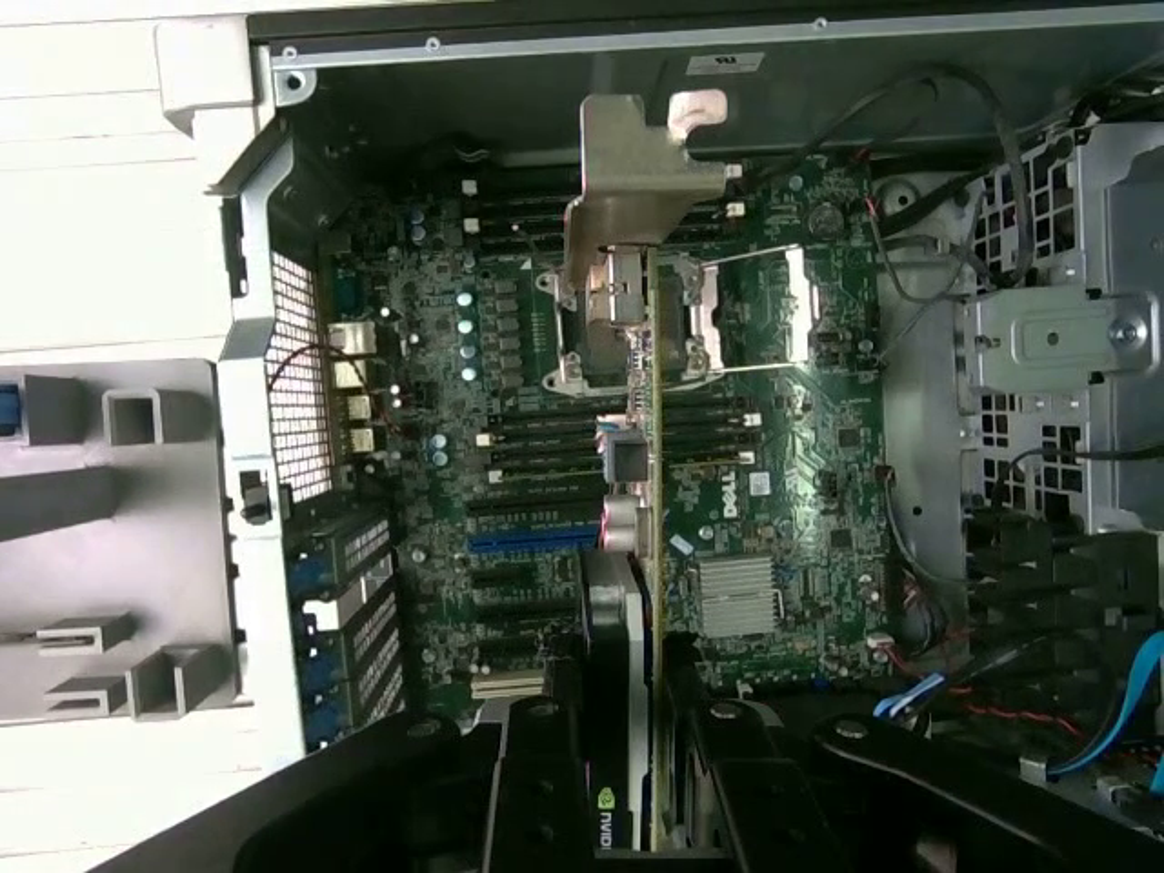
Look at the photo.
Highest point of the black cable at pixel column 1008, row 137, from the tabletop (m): 0.113
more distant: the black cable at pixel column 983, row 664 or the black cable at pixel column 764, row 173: black cable at pixel column 764, row 173
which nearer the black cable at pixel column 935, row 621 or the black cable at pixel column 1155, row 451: black cable at pixel column 1155, row 451
